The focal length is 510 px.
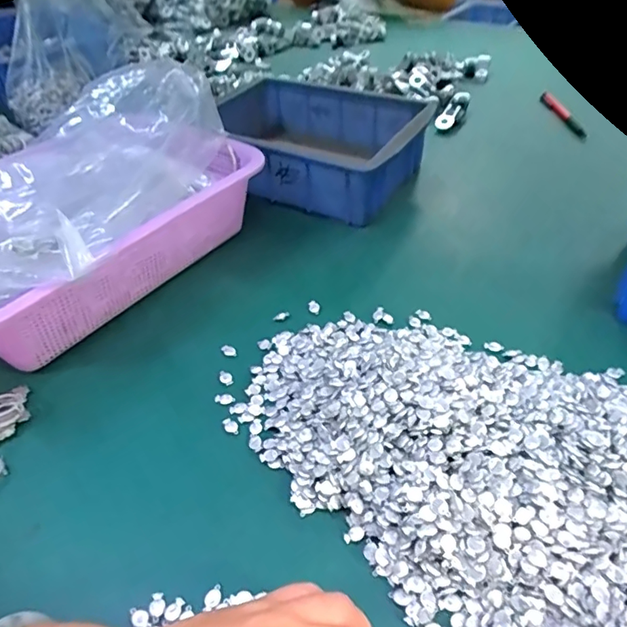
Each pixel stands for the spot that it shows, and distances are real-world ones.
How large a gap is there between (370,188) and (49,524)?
37.8cm

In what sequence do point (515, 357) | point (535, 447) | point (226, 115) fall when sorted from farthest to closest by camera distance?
1. point (226, 115)
2. point (515, 357)
3. point (535, 447)

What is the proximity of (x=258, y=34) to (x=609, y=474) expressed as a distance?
965 mm

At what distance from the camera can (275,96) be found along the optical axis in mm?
655

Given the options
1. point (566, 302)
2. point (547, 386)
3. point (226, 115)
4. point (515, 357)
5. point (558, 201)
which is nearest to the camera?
point (547, 386)

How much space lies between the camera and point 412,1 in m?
1.204

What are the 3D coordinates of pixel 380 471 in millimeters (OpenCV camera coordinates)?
(39, 93, 297)

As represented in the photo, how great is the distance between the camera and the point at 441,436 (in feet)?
0.977

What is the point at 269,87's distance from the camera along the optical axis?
2.113 ft

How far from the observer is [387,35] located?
961 mm

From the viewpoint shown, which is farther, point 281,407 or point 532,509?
point 281,407

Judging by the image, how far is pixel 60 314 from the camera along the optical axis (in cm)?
36.4

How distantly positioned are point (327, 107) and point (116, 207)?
0.344 meters

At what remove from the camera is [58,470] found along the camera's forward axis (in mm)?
328

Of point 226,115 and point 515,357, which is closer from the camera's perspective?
point 515,357

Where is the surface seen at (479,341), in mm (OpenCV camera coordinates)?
(128, 22, 392)

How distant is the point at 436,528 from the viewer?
0.269 meters

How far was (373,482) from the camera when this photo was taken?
0.972 ft

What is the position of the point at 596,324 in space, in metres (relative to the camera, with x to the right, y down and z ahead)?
(0.225, 0.008, 0.402)

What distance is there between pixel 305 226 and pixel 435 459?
0.299 metres

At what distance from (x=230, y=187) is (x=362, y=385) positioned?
22.2 centimetres

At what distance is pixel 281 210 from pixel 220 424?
26.9 centimetres
